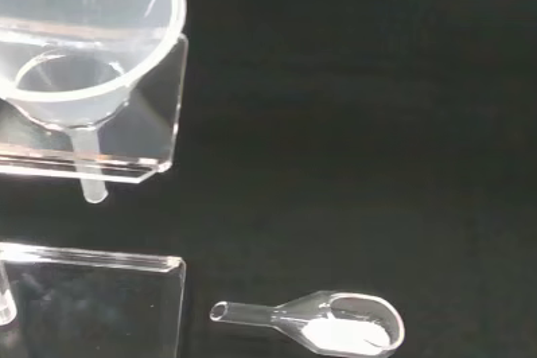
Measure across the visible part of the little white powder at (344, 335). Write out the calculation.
Actual size ≈ 4.8 cm
Edge pixels: (301, 333), (389, 339)
Size in the image = √((389 − 301)² + (339 − 333)²) = 88 px
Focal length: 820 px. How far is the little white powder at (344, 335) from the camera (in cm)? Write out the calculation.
Distance from the camera = focal length × actual size ÷ size in the image = 820 × 4.8 ÷ 88 = 44.7 cm
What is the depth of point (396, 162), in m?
0.55
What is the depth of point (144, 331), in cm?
45.9
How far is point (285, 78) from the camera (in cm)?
59.5
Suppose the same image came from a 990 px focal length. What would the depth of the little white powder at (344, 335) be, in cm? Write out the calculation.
Distance from the camera = focal length × actual size ÷ size in the image = 990 × 4.8 ÷ 88 = 54.0 cm
